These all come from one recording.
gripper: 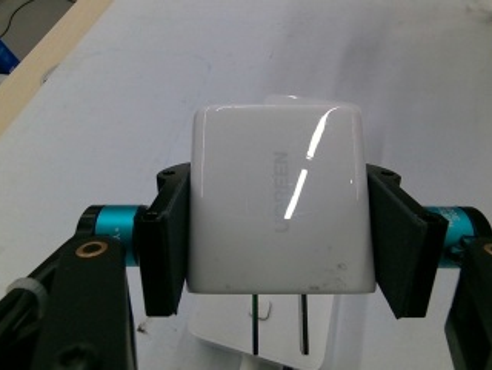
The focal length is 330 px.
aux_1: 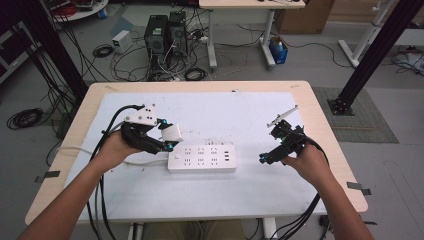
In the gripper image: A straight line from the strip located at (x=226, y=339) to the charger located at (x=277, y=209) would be 16cm long.
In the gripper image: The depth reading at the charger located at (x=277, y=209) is 7cm.
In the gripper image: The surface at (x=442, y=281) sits 23cm from the camera.
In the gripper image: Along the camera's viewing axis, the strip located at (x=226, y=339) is 20cm out.
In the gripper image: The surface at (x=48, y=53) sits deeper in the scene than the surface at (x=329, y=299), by 26cm.
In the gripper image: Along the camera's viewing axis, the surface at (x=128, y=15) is 46cm out.
